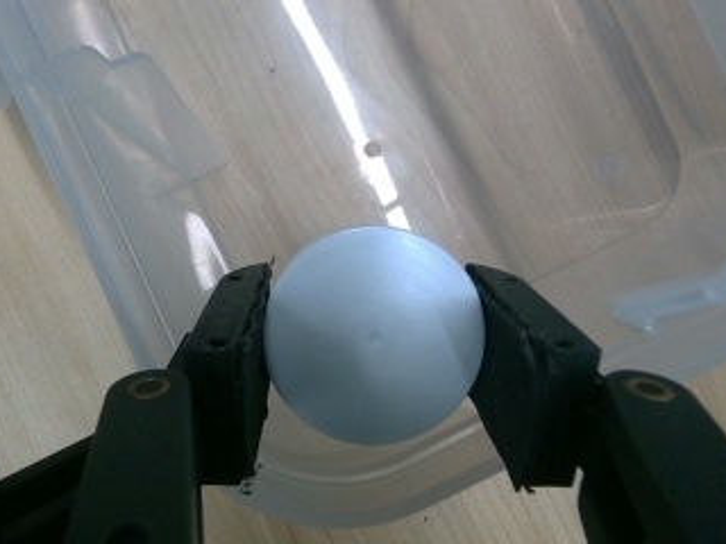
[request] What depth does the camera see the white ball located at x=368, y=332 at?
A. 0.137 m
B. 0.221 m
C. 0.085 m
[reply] C.
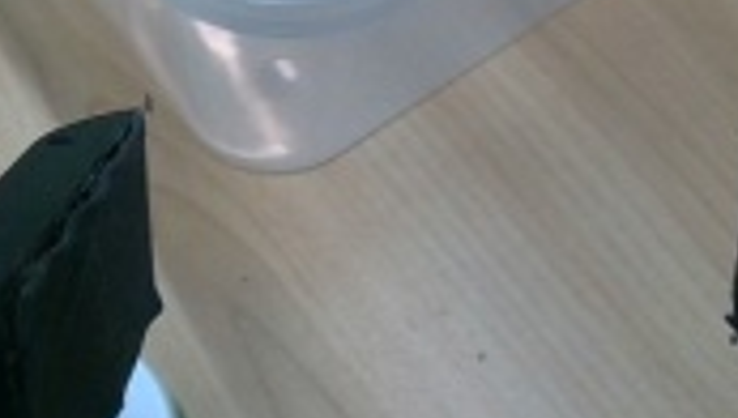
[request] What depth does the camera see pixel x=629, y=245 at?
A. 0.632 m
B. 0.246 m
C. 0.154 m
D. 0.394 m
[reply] B.
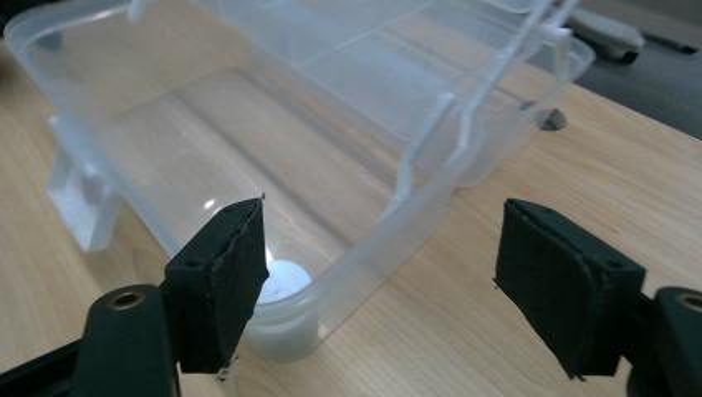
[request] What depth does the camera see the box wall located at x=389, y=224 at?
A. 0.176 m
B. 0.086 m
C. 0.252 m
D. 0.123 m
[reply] A.
